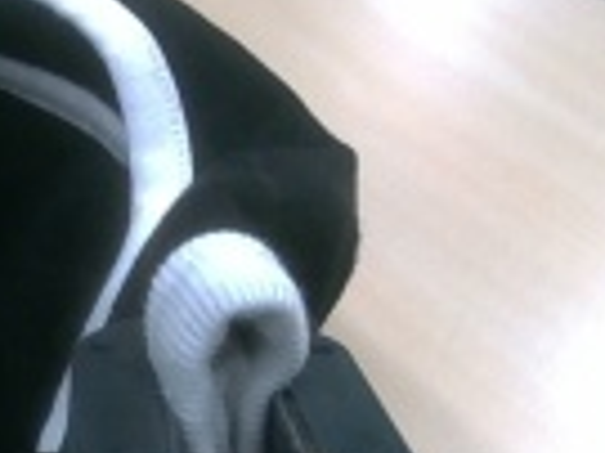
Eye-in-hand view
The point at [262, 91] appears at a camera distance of 16.6 cm.
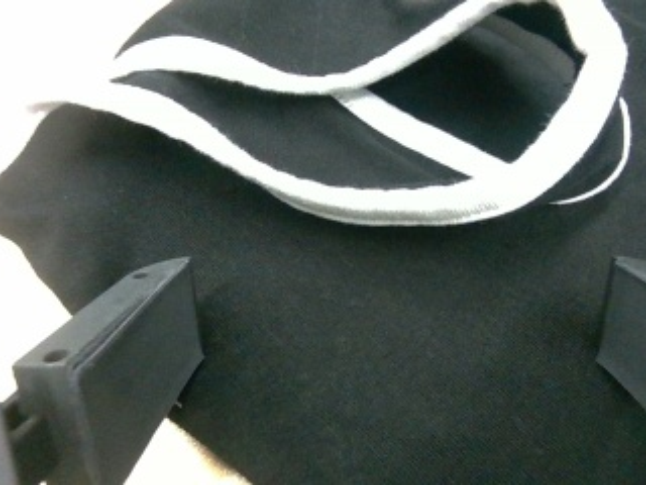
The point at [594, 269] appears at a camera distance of 9.2 cm.
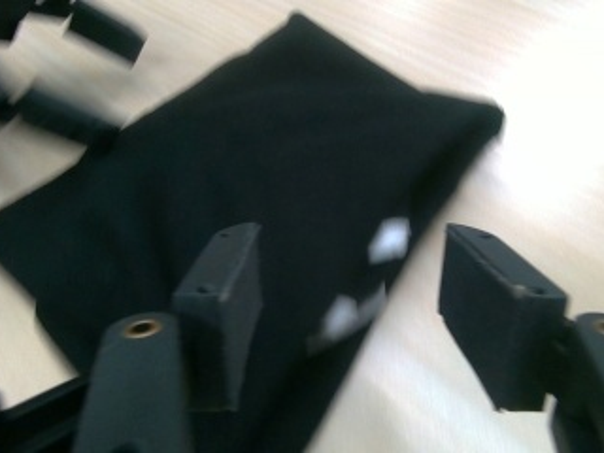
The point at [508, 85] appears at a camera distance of 25.1 cm.
